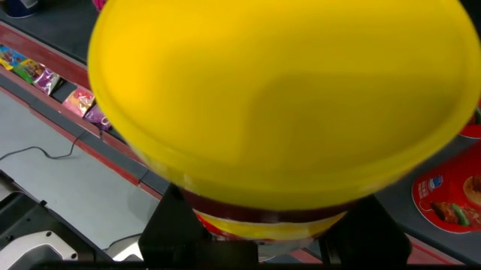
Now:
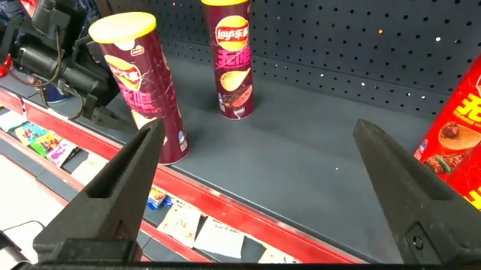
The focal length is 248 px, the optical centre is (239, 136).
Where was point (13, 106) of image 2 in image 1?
out of view
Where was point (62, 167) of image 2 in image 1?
[51, 96]
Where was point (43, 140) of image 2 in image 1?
[26, 65]
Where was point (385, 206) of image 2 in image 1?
on the gripper
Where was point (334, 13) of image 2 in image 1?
out of view
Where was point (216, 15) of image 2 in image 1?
out of view
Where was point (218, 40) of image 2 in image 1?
out of view
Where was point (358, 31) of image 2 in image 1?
out of view
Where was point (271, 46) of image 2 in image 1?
out of view
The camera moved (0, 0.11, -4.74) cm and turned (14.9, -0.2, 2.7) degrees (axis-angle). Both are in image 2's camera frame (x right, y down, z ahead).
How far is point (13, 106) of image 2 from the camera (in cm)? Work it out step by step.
Same point in image 1: out of view, so can't triangulate
Depth ≈ 58.6 cm
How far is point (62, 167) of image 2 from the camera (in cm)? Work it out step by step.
Same point in image 1: (51, 96)
Lens distortion: small
Without the rotation = (51, 96) rotated by (-14.9, 0.2, -2.7) degrees = (53, 170)
Parallax in x = 53 − 62 = -9 px, too small to triangulate
Depth ≈ 94.0 cm
